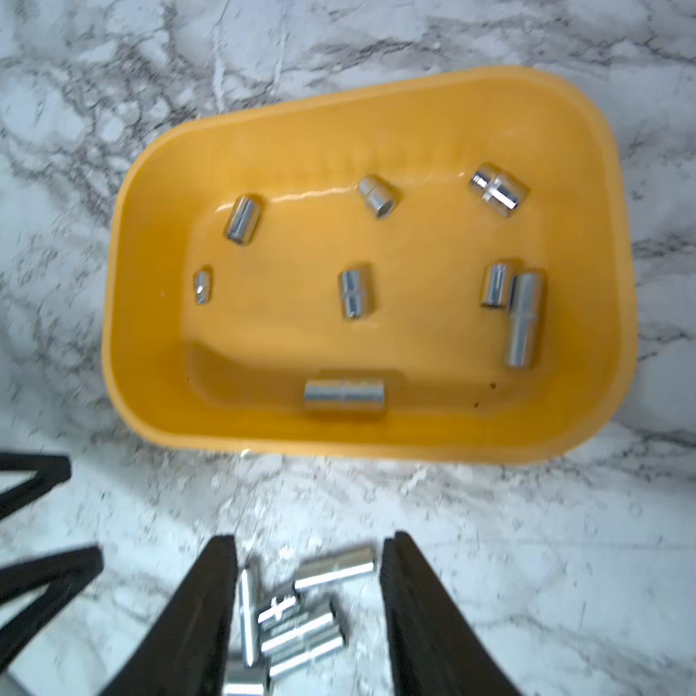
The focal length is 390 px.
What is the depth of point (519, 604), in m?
0.201
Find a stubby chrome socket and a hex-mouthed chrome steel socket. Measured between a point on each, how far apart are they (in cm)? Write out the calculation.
Stubby chrome socket: at (502, 192), depth ≈ 21.5 cm
Hex-mouthed chrome steel socket: at (378, 196), depth ≈ 23.6 cm
Gap across the image ≈ 6.5 cm
Depth gap = 23.6 − 21.5 = 2.1 cm
Straight-line distance = √(gap across the image² + depth gap²) = √(6.5² + 2.1²) = 6.8 cm
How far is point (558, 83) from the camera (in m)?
0.168
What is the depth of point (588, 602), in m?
0.194
